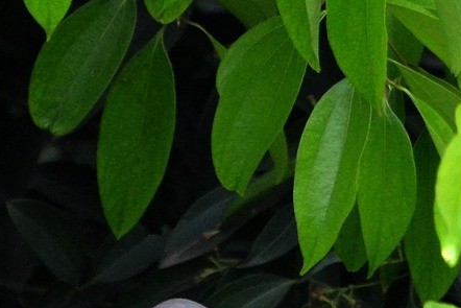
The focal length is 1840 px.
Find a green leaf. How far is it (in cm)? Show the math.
Location: (125, 143)
Endpoints: (116, 235), (156, 37)
Size in pixels = √((156 − 116)² + (235 − 37)²) = 202 px
Actual size ≈ 8.9 cm
Depth = focal length × actual size ÷ size in pixels = 1840 × 8.9 ÷ 202 = 81.1 cm
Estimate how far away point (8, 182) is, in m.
1.069
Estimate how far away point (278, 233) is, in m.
0.915
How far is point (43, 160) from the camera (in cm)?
107.1
